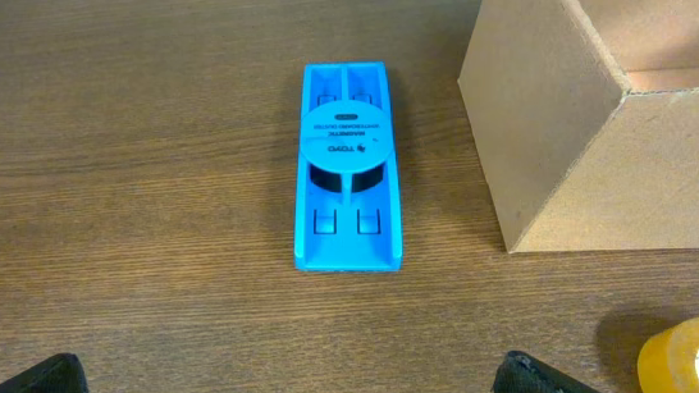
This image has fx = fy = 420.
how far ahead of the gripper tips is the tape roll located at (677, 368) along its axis 1.9 inches
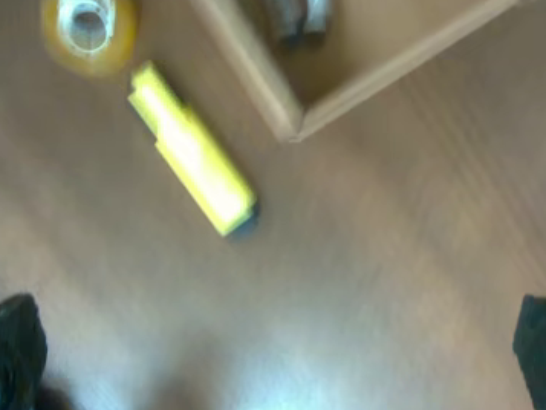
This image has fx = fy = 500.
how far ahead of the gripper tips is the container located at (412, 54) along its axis 10.3 inches
